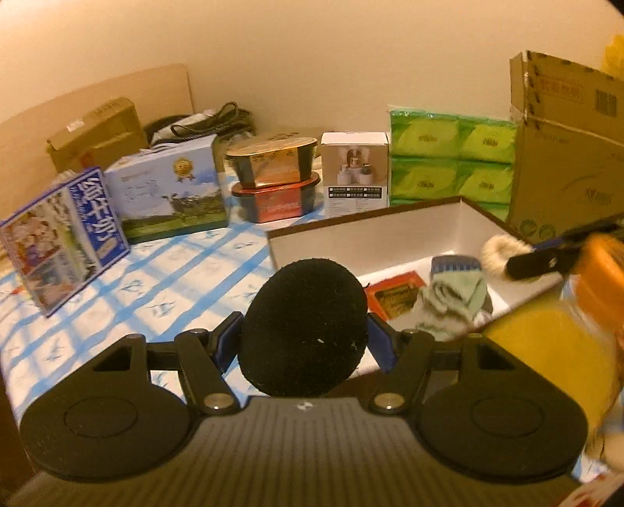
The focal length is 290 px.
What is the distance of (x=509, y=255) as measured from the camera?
7.36 inches

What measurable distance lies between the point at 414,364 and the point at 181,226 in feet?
2.172

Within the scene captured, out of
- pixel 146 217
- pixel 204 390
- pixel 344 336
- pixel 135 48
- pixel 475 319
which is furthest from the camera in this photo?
pixel 135 48

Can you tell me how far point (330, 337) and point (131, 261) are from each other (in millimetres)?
609

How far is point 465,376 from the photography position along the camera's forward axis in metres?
0.062

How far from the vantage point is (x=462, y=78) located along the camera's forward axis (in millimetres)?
798

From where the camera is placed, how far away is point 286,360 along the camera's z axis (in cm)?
11.8

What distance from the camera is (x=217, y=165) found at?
615 mm

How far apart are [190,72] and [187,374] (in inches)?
70.13

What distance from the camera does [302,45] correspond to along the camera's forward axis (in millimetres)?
1023

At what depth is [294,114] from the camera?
122.7 cm

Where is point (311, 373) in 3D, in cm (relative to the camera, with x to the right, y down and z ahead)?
(0.3, 5.4, 11.7)

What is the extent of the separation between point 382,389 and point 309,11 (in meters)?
1.322

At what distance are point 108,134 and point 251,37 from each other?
2.573 feet

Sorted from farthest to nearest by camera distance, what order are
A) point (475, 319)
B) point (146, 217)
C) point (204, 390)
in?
point (146, 217), point (475, 319), point (204, 390)

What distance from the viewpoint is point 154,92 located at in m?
1.242

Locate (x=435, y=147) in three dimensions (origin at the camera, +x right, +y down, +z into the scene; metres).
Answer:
(0.240, -0.182, 0.472)

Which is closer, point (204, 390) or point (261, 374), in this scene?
point (204, 390)

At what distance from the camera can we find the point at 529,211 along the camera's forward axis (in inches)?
18.04

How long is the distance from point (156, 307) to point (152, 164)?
1.042 ft

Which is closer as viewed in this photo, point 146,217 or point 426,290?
point 426,290

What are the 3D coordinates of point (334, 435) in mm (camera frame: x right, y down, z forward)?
(6, 37, 49)

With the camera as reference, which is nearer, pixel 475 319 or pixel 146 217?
pixel 475 319
